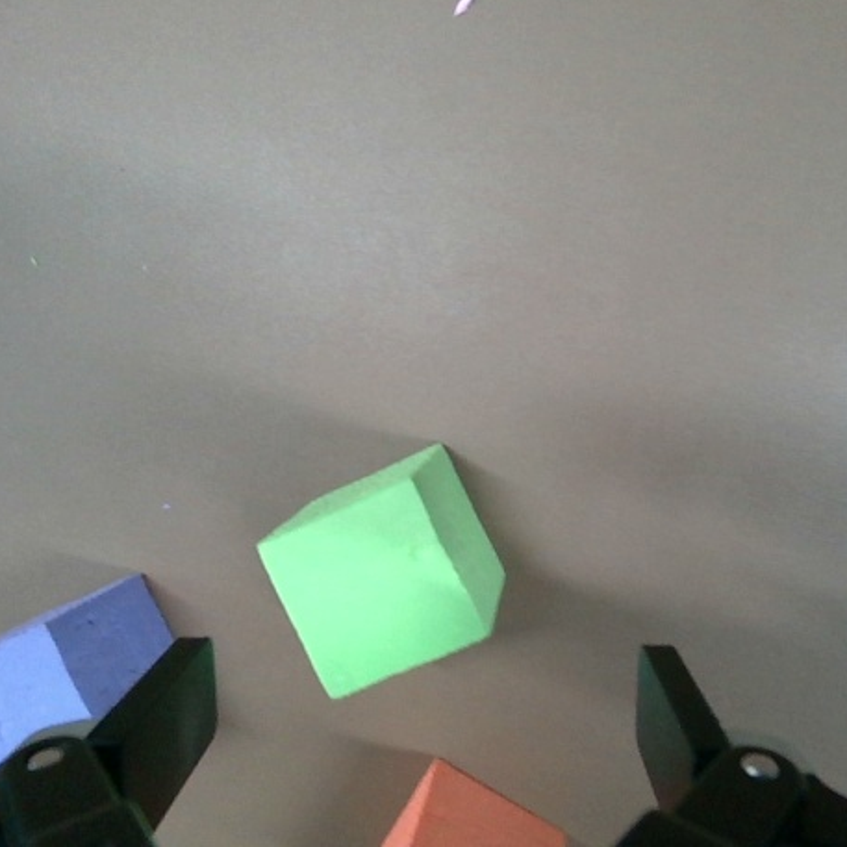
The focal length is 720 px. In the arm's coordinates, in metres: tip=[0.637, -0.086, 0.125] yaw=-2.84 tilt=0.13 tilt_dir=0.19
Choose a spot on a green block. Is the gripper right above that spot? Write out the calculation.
Green block: at (384, 569)
Where the gripper would land: (470, 579)
Gap right in the image ≈ -0.027 m
Gap up in the image ≈ 0.004 m
Image right, in the arm's axes = (cos(yaw), sin(yaw)) = (cos(-2.84), sin(-2.84)) = (-0.955, -0.297)
Image up, in the arm's axes = (-sin(yaw), cos(yaw)) = (0.297, -0.955)
Move = gap right × image right + gap up × image up = -0.027 × (-0.955, -0.297) + 0.004 × (0.297, -0.955) = (0.027, 0.004) m
Target = tip + move = (0.637, -0.086) + (0.027, 0.004) = (0.664, -0.082) m
Length of the move = √(0.027² + 0.004²) = 0.027 m
Lined up (within 0.02 m)? 0.027 ≥ 0.02, so no
